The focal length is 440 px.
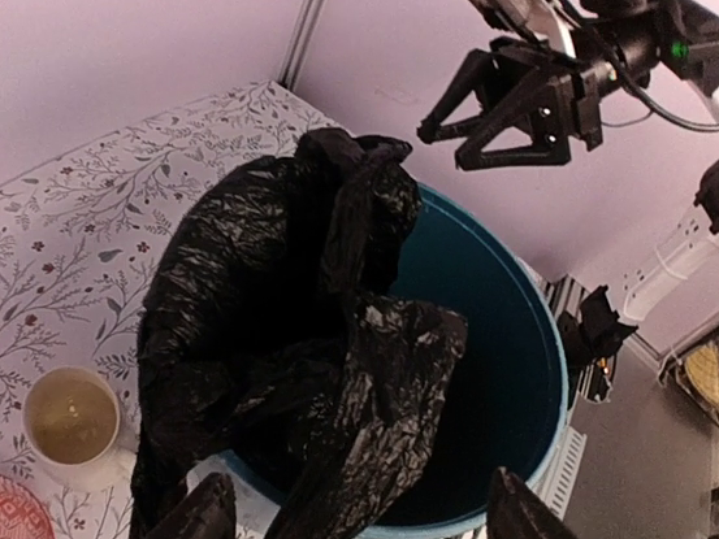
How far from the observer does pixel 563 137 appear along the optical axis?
25.9cm

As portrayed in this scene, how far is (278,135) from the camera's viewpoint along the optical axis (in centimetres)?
76.3

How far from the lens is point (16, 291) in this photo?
410 mm

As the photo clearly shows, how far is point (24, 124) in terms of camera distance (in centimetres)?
46.0

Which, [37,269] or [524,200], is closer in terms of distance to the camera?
[37,269]

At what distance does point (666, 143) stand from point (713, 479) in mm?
662

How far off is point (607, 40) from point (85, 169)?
0.655 metres

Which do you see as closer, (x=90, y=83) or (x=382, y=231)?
(x=382, y=231)

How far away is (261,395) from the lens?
0.159 meters

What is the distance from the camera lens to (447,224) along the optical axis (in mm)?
328

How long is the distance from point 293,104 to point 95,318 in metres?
0.592

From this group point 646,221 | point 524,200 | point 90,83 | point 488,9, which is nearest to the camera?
point 488,9

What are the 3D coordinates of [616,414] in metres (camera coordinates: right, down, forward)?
(0.434, 0.245, 0.635)

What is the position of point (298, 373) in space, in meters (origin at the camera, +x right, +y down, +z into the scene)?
(-0.023, 0.038, 0.159)

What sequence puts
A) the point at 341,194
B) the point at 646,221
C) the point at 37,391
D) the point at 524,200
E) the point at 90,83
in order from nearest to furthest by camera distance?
the point at 341,194
the point at 37,391
the point at 90,83
the point at 646,221
the point at 524,200

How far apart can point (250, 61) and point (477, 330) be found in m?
0.728

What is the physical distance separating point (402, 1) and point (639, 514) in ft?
3.163

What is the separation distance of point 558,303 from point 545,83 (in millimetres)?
611

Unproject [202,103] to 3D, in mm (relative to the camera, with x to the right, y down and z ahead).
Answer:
(-291, -309, 748)

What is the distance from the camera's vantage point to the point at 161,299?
18.4cm

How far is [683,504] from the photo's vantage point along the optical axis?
0.556 meters

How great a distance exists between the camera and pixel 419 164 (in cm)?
89.4

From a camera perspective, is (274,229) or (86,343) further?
(86,343)
